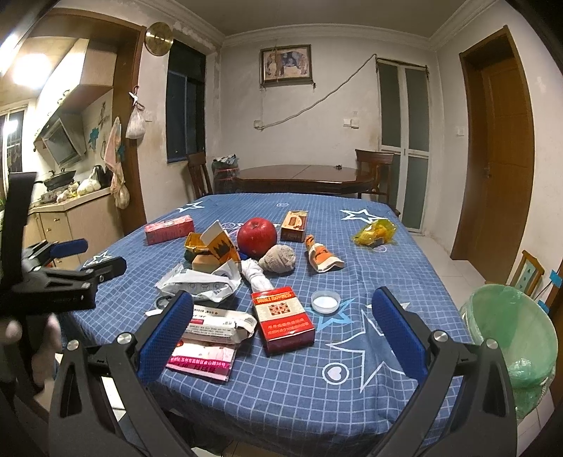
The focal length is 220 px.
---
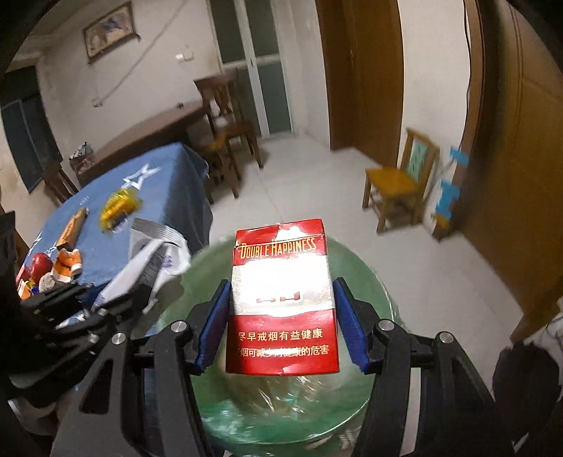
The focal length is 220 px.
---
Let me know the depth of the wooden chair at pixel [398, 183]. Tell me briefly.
1.021 m.
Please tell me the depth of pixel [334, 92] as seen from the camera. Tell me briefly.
Roughly 1.587 m.
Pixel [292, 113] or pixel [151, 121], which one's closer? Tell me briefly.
The closer one is pixel [151, 121].
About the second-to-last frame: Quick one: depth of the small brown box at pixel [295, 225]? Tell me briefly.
I'd say 0.511 m.
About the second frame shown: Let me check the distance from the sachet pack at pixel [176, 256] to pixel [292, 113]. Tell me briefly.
About 2.502 m.
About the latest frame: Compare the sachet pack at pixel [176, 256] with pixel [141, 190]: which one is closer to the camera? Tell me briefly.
The sachet pack at pixel [176, 256] is closest.
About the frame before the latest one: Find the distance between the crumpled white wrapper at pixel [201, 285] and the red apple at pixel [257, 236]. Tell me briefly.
It comes to 0.149 m.
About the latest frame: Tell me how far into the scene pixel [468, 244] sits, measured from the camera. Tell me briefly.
Estimated at 0.953 m.
